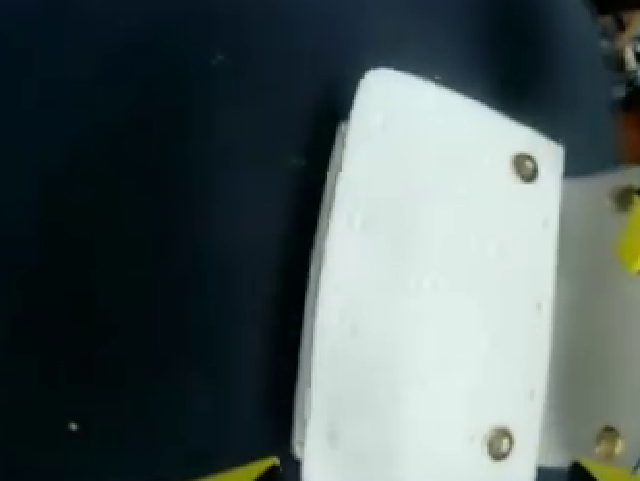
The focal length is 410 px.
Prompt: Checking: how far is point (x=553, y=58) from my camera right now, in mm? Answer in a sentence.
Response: In this image, the depth of point (x=553, y=58) is roughly 385 millimetres.

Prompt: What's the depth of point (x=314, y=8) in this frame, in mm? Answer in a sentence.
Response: The estimated depth of point (x=314, y=8) from the camera is 236 millimetres.

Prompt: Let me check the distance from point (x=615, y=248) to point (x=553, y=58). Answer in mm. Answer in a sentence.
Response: The vector from point (x=615, y=248) to point (x=553, y=58) has a length of 307 millimetres.

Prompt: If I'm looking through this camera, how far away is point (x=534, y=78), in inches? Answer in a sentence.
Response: The depth of point (x=534, y=78) is 14.0 inches.

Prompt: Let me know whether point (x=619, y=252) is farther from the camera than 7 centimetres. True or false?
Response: true

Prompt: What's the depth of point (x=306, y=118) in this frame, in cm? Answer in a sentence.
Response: The depth of point (x=306, y=118) is 22.8 centimetres.

